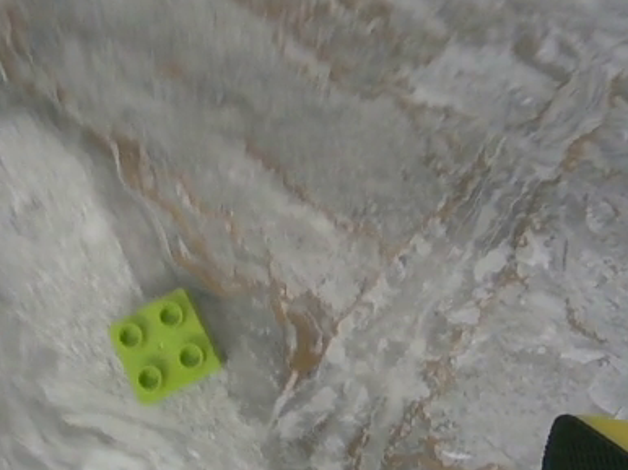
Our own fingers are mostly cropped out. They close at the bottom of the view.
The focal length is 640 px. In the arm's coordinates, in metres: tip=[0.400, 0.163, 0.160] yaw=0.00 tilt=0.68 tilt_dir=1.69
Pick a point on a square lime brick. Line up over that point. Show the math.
Square lime brick: at (165, 348)
Spot straight below the gripper: (273, 399)
Error right in the picture ~ -0.037 m
Error up in the picture ~ 0.019 m
Picture right, in the arm's axes = (cos(yaw), sin(yaw)) = (cos(0.00), sin(0.00)) = (1.000, 0.000)
Picture up, in the arm's axes = (-sin(yaw), cos(yaw)) = (0.000, 1.000)
Move = error right * picture right + error up * picture up = -0.037 * (1.000, 0.000) + 0.019 * (0.000, 1.000) = (-0.037, 0.019) m
Target = tip + move = (0.400, 0.163) + (-0.037, 0.019) = (0.363, 0.182) m
Distance to move = sqrt((-0.037)**2 + 0.019**2) = 0.042 m
Lined up to begin with (within 0.02 m)? 0.042 >= 0.02, so no
